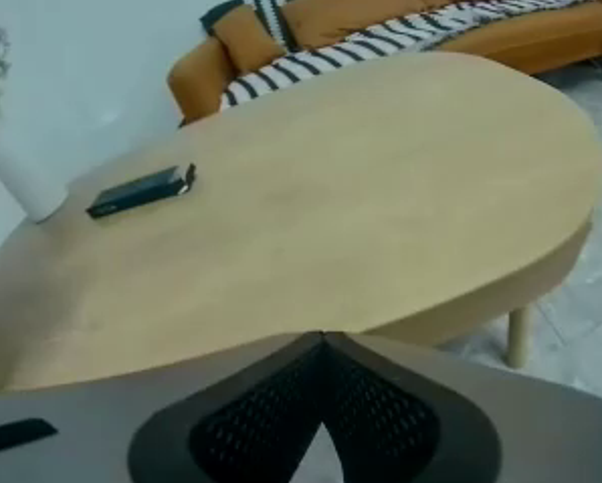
Operator: For this photo, is pixel <211, 158> or pixel <520, 148> closer to the camera? Reply in plain English.
Robot: Going with pixel <520, 148>.
Operator: What's the length of the vector from pixel <211, 158> to pixel <520, 148>? Reply in plain English.
Robot: Around 37.7 cm.
Operator: Checking: how far is pixel <293, 162> from my camera right now? Reply in plain English.
Robot: 33.1 cm, roughly.
Operator: I need the actual distance from pixel <233, 249> to pixel <227, 138>, not the on-screen one. Reply in plain English.
Robot: About 24.3 cm apart.
Operator: Is it pixel <227, 138> or pixel <336, 199> that's closer to the camera? Reply in plain English.
Robot: Pixel <336, 199>.
Operator: Answer this for the image: pixel <423, 223> closer to the camera than pixel <233, 249>?
Robot: Yes.
